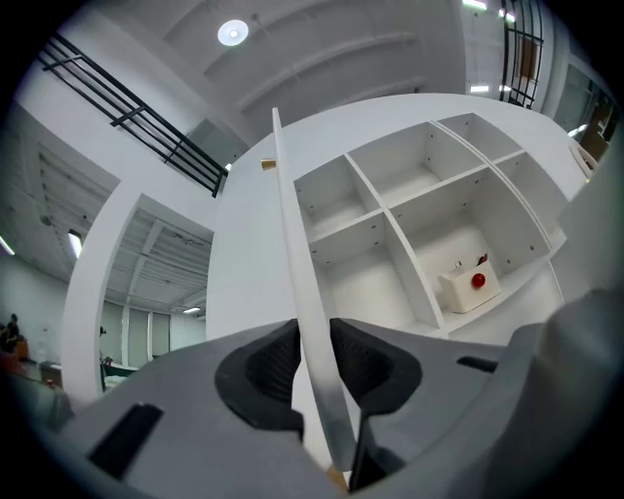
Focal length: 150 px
The surface at (238, 211) vs the surface at (257, 158): is the first one nearer the camera? Return a boolean.
=> true
I'm checking: the surface at (241, 274) further than 4 feet from the camera? Return a boolean.
=> false
Depth of the surface at (196, 146) from the viewer, in feet? Digits only.
=> 5.0
Determine whether the surface at (262, 319) or the surface at (218, 182) is closer to the camera.
=> surface at (262, 319)
How much distance separates the camera from the surface at (351, 214), in feet? Digits only.
=> 2.2
